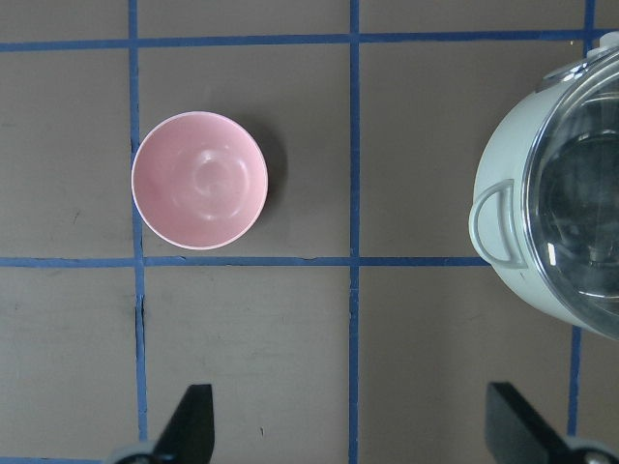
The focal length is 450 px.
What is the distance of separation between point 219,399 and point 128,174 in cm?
27.3

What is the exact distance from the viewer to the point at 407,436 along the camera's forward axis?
0.499 metres

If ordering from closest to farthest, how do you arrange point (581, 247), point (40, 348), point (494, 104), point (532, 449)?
point (532, 449) → point (581, 247) → point (494, 104) → point (40, 348)

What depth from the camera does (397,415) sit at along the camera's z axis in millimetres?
498

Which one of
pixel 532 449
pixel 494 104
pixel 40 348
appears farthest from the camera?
pixel 40 348

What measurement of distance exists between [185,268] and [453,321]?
0.988ft

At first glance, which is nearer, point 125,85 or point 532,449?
point 532,449

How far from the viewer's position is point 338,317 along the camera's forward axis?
1.622 ft

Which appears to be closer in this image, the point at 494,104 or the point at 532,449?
the point at 532,449

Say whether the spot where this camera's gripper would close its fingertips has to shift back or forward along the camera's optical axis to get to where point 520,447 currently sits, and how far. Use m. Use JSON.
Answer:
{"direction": "back", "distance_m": 0.040}

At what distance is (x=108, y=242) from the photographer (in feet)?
1.644

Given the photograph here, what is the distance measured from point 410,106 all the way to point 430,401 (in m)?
0.323

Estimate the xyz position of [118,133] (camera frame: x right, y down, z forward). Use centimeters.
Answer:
(-21.5, -10.7, 49.3)

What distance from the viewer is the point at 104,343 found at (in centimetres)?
50.9

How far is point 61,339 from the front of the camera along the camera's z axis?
0.511m

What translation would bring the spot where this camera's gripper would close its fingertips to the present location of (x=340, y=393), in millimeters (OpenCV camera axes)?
(19, 124, 339)

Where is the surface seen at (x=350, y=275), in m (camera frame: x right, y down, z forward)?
(0.040, 0.048, 0.491)

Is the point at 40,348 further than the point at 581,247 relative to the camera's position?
Yes

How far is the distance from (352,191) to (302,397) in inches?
9.33

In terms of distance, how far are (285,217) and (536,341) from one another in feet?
0.999

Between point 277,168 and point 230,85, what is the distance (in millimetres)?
103

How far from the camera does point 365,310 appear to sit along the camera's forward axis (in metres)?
0.492

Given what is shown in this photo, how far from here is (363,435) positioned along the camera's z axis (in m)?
0.501

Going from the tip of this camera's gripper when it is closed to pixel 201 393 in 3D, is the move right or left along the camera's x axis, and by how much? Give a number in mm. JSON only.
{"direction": "left", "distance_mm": 46}

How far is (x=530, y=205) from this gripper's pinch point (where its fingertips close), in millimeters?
261

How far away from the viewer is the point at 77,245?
0.503 metres

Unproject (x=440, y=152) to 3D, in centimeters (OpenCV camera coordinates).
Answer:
(13.5, -8.4, 47.8)
